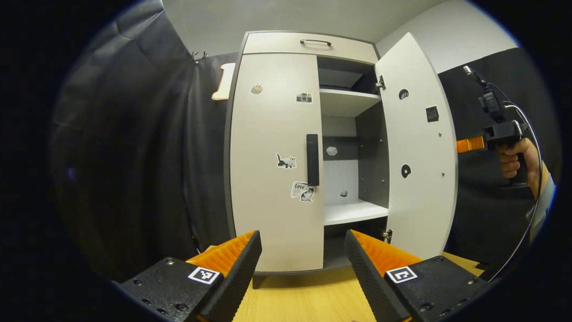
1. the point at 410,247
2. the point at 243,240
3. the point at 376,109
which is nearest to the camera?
the point at 243,240

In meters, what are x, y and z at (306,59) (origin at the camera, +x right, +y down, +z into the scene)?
(0.061, -0.383, 0.480)

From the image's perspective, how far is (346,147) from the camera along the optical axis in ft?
2.557

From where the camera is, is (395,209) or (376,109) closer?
(395,209)

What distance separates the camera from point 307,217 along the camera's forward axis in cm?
45.9

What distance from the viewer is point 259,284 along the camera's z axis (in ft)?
1.603

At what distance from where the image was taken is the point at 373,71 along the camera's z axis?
20.11 inches

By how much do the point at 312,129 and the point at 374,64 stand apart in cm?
40.5

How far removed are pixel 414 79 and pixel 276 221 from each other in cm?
56.8

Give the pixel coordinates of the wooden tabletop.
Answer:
[298, 306]

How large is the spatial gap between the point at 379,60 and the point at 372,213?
0.611 metres

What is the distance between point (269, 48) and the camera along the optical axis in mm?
479

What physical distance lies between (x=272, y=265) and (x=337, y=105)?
2.310 ft

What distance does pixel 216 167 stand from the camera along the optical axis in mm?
881

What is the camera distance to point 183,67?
74.7cm

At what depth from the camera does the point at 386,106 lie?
0.460 metres

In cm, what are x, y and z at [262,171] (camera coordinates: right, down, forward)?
(-6.4, 3.3, 45.4)

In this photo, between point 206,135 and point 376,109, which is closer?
point 376,109
